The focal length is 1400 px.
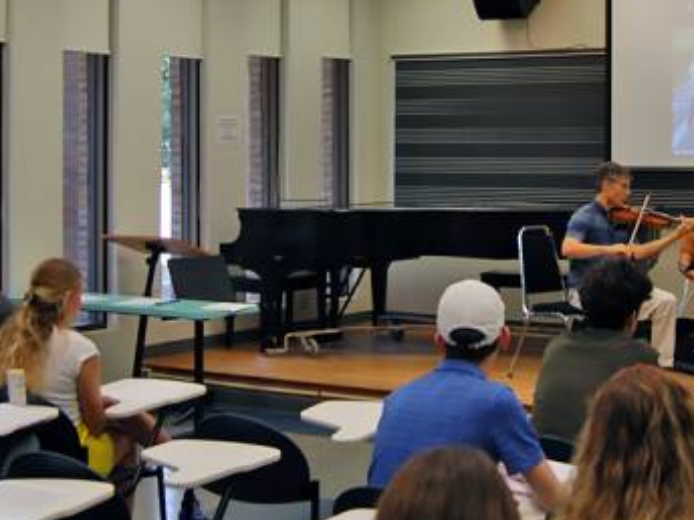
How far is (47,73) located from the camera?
906cm

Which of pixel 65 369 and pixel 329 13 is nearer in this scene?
pixel 65 369

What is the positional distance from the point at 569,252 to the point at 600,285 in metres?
4.30

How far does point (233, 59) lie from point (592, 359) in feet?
22.0

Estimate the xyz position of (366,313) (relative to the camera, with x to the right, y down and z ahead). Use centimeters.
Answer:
(16, 45, 1186)

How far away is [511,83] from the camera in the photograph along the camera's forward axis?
11.5m

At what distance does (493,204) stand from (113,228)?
11.2 feet

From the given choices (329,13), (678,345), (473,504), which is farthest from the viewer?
(329,13)

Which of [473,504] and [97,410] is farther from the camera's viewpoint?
[97,410]

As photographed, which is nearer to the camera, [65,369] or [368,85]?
[65,369]

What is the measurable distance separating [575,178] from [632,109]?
734 mm

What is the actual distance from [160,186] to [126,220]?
16.4 inches

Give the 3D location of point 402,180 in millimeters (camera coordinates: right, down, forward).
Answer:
(478, -687, 12063)

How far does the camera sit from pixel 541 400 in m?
4.35

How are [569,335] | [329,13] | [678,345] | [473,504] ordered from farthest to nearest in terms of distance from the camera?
1. [329,13]
2. [678,345]
3. [569,335]
4. [473,504]

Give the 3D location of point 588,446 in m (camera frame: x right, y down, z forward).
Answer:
(0.46, 0.35, 2.68)

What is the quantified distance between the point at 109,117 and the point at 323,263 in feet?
5.83

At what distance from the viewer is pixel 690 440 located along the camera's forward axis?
2.64 m

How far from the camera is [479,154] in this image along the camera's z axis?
11679 mm

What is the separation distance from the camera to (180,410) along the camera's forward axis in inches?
325

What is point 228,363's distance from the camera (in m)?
9.30

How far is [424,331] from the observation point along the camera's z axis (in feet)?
36.4

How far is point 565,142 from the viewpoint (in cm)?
1125
